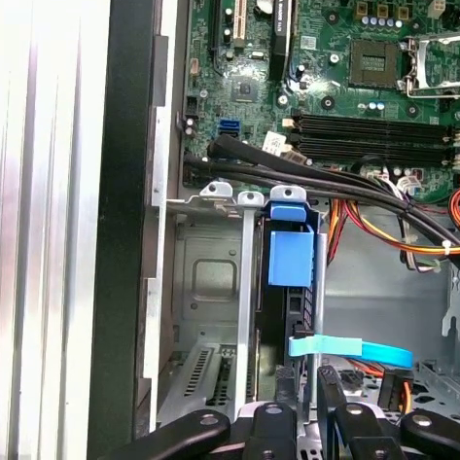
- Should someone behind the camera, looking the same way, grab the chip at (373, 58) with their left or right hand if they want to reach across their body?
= left
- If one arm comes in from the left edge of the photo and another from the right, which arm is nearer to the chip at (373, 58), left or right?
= right
